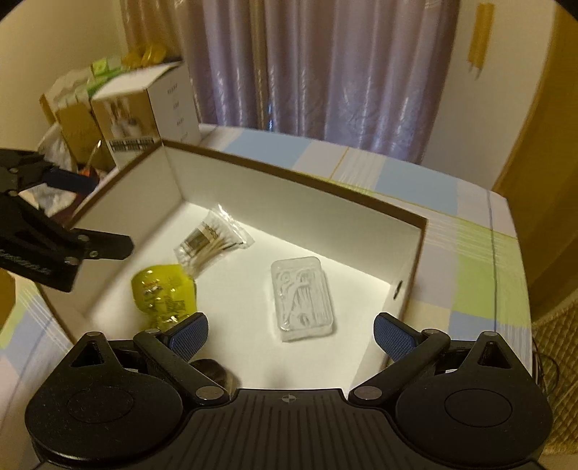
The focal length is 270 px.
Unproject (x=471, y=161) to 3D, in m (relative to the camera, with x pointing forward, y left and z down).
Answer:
(0.564, -0.475, -0.234)

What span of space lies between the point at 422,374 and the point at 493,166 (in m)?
0.576

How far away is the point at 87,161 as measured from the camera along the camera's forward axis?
885 millimetres

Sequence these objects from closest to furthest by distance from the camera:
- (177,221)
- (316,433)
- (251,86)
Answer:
(316,433)
(177,221)
(251,86)

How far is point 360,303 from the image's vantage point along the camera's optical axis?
0.972ft

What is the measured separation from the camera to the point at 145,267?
0.327 meters

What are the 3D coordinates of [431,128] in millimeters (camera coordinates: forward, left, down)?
(1102, -697, -599)

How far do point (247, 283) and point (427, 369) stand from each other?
10.32 inches

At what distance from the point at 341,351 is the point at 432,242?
0.205 metres

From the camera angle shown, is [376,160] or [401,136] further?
[401,136]

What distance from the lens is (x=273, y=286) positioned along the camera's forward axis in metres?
0.313

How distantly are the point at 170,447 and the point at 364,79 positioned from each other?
1345 millimetres

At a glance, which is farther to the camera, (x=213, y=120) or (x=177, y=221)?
(x=213, y=120)

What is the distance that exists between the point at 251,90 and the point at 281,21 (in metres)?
0.415

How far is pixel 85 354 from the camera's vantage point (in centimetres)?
6.6

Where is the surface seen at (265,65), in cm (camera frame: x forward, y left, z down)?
(109.6, 11.0, -90.0)

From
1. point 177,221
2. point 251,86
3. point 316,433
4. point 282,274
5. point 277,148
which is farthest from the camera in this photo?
point 251,86

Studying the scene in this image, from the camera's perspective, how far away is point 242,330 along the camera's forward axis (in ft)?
0.925

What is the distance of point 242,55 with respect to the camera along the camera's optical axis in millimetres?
1060

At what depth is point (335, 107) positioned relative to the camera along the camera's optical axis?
47.90 inches

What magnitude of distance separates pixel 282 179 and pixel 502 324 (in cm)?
33.2

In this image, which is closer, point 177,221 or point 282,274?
point 282,274

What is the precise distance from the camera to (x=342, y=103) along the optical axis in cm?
118.4
